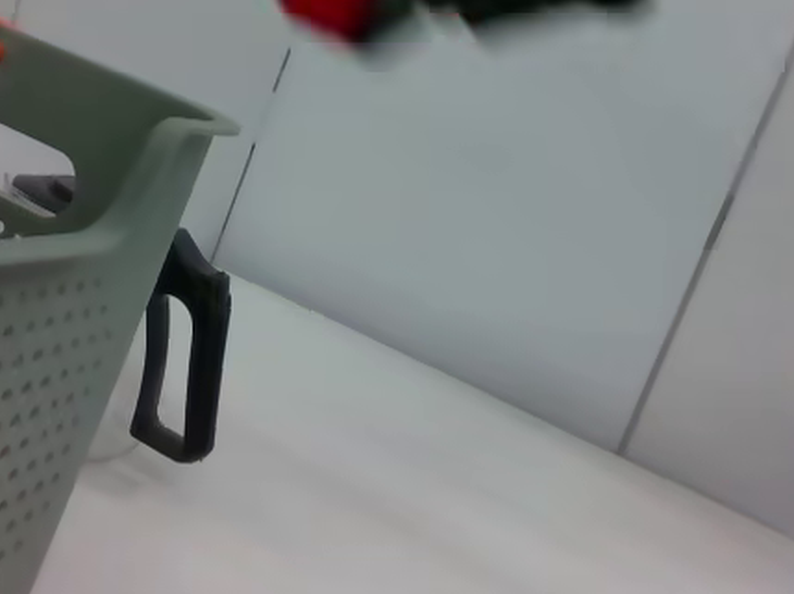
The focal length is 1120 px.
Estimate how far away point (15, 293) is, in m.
0.29
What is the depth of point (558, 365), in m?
0.88
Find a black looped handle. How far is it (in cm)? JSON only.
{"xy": [189, 280], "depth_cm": 51.3}
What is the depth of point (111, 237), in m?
0.31
